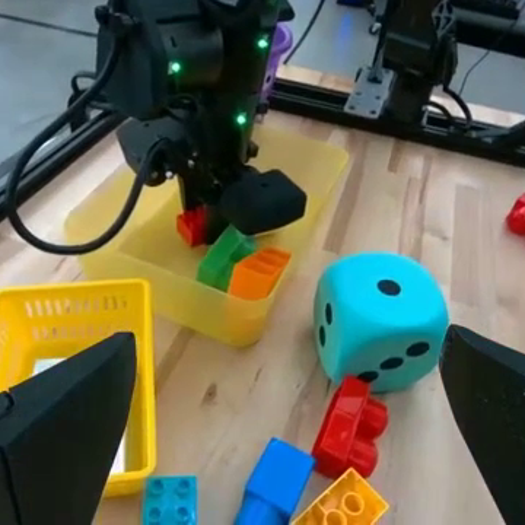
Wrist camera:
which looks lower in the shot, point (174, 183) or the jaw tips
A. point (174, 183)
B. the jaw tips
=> B
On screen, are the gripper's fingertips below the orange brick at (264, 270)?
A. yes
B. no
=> A
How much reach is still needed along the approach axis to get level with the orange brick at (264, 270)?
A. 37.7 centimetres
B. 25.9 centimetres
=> B
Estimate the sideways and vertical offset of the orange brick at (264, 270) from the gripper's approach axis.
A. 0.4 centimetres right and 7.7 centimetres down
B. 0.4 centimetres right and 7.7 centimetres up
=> A
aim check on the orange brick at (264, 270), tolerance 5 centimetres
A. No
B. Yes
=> A
